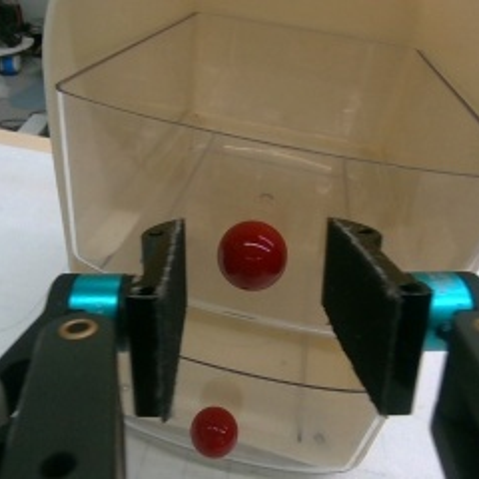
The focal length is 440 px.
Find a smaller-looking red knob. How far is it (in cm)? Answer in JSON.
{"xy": [214, 430], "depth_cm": 15.1}
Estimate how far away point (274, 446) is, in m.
0.183
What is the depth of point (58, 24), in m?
0.108
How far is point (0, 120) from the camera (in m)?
1.928
